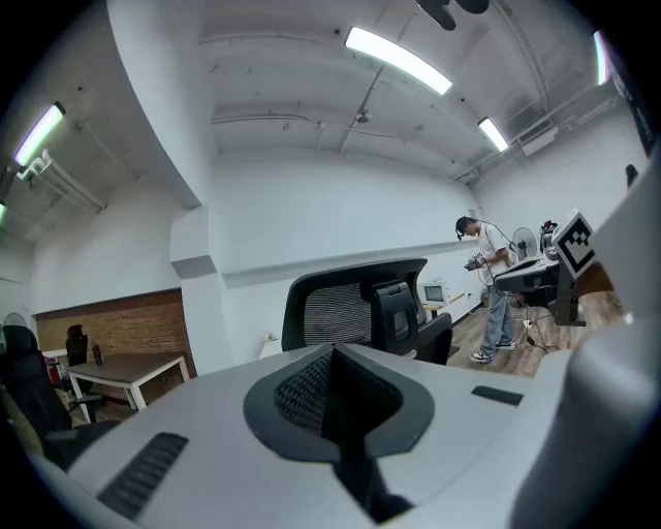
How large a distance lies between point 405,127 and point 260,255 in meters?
2.687

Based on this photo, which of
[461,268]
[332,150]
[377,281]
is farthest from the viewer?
[461,268]

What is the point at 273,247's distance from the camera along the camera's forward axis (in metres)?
1.565

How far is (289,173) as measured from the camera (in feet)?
5.890

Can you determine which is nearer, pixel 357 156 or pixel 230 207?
pixel 230 207

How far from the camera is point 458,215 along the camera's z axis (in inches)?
110.44

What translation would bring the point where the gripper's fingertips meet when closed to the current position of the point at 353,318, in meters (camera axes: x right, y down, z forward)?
(0.028, 0.037, 0.138)

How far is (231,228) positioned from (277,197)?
24.44 inches

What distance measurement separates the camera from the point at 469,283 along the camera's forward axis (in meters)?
2.688

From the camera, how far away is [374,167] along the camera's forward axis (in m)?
2.259

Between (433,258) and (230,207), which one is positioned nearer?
(230,207)

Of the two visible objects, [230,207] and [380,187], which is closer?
[230,207]

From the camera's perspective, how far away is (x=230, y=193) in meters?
1.528

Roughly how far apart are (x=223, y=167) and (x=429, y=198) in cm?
335.5

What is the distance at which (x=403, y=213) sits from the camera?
2.232 m

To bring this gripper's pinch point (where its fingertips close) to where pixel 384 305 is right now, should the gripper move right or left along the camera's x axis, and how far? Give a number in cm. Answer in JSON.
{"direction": "right", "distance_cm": 6.5}

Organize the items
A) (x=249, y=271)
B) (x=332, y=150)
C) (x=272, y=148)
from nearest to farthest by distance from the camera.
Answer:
(x=249, y=271) < (x=272, y=148) < (x=332, y=150)

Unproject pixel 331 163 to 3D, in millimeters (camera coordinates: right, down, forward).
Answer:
(-10, -1444, 2016)

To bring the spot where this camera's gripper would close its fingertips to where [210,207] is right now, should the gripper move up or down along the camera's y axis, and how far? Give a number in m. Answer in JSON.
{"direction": "up", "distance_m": 0.620}

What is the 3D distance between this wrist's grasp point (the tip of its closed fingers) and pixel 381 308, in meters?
0.111

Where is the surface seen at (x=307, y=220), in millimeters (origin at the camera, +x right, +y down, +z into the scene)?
(-280, -499, 1737)

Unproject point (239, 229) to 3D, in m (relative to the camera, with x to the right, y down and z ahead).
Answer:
(-0.979, -0.362, 1.489)

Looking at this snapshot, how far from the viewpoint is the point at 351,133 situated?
180.7cm

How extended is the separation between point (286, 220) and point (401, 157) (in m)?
2.429

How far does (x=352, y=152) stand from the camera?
7.208 ft

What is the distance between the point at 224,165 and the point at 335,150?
159.6 cm

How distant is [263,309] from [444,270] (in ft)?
9.422
